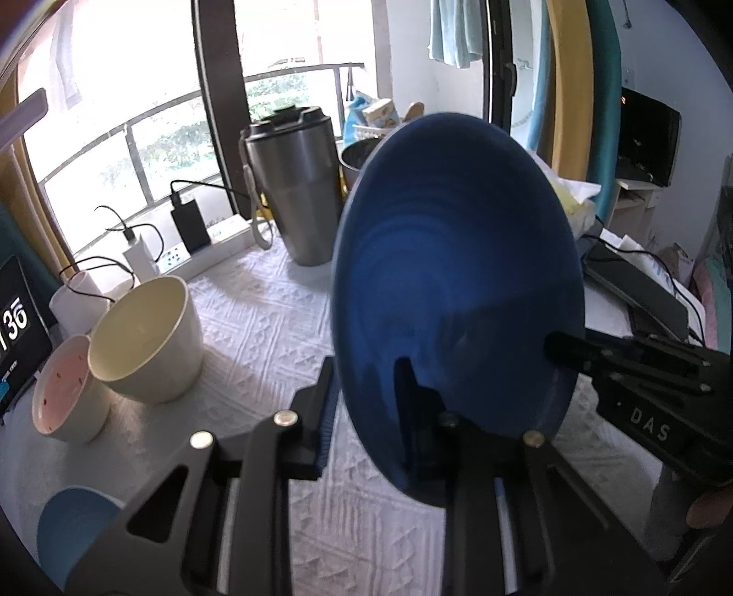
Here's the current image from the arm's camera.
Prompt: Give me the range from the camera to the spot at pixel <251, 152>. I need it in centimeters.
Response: 22.6

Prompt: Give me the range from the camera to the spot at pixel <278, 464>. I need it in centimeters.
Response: 6.1

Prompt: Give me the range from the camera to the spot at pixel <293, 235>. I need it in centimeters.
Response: 28.7

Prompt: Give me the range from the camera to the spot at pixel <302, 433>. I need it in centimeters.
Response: 7.5

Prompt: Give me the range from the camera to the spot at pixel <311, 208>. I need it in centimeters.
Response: 26.6

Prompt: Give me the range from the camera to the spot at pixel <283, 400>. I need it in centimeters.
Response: 19.3

